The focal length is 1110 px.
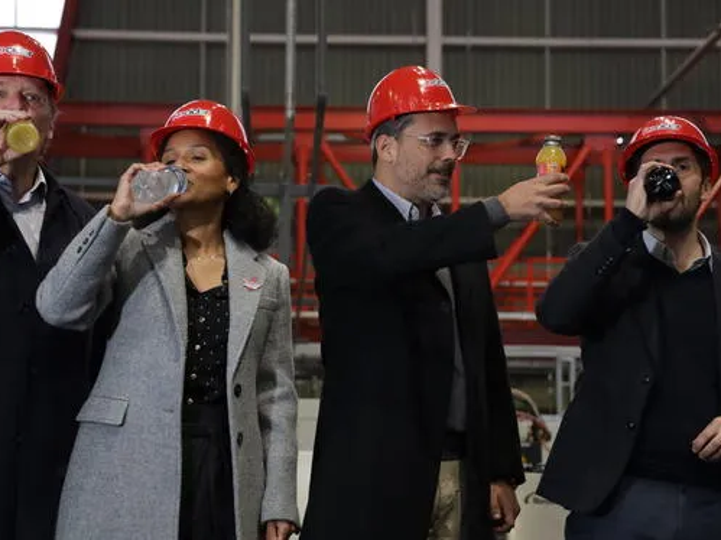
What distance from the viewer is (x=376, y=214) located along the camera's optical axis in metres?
2.92

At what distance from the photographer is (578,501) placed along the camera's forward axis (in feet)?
9.58

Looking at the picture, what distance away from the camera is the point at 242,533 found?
107 inches

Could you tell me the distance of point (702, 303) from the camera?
120 inches

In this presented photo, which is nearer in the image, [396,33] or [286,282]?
[286,282]

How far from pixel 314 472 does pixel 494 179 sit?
574 inches

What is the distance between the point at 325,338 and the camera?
2.92 metres

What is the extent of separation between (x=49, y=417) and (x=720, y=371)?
5.64 feet

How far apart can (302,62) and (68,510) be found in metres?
14.6

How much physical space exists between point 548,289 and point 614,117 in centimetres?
974

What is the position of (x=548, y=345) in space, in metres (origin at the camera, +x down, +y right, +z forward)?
(0.86, 2.13, 12.67)

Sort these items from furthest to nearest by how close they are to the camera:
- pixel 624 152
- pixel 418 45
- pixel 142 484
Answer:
pixel 418 45, pixel 624 152, pixel 142 484

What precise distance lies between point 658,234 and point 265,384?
1.16 m

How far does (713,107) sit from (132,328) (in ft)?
51.6

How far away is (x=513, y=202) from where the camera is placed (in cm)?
259

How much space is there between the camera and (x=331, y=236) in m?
2.86

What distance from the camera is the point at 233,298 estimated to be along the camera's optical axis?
2.84 meters

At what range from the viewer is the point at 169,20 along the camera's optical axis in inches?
667

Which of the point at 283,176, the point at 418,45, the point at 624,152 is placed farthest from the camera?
the point at 418,45

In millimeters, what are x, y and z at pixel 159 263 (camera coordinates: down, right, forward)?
(-17, -512, 2822)

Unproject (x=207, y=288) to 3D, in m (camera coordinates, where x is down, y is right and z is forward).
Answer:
(0.05, -0.40, 2.89)

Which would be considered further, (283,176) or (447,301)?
(283,176)

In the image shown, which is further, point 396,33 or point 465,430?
point 396,33
